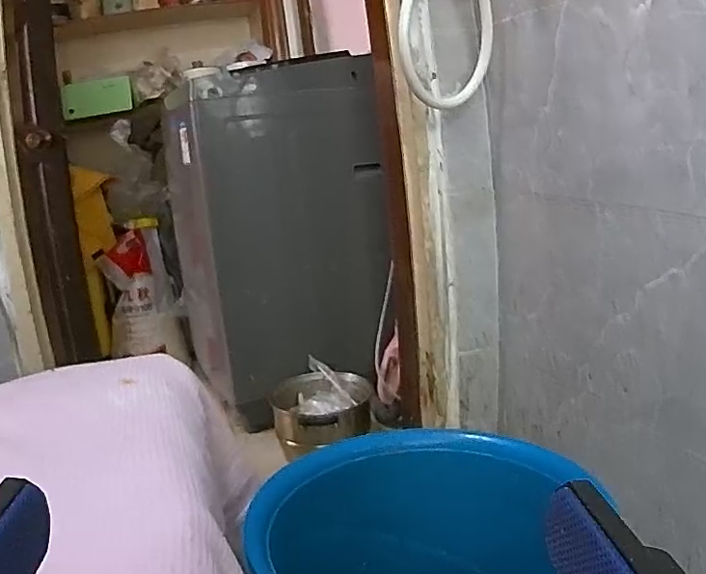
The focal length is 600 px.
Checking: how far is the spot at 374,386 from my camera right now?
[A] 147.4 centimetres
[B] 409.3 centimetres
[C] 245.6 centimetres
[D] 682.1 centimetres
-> A
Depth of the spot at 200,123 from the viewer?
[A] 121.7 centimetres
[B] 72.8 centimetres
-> A
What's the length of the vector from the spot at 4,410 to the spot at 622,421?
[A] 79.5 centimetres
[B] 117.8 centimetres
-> A
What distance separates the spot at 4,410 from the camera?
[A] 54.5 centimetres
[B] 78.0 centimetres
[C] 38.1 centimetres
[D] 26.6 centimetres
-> C
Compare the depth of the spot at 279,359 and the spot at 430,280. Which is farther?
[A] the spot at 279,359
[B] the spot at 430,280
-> A
